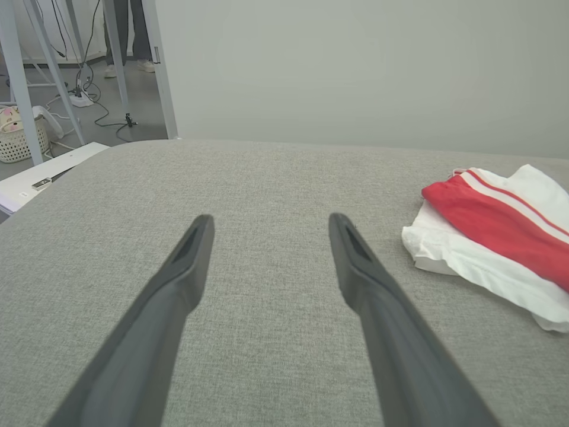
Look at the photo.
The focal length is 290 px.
I'd like the distance from the camera to the point at 56,290. A rough figure will do.
8in.
Which of these is closer to the viewer: the point at 297,270 or the point at 234,169?
The point at 297,270.
How far into the scene is the point at 143,96, counting from the camera? A rough figure will do.
63in.
Please give distance of the point at 310,28 from the point at 143,96. A rough figure will do.
57in.
Would you say the point at 555,363 is behind the point at 559,61, depth-wise, from the camera's view? (yes/no)
No.
Please report the distance between the lens and the point at 310,28. A rough figure will do.
20in.
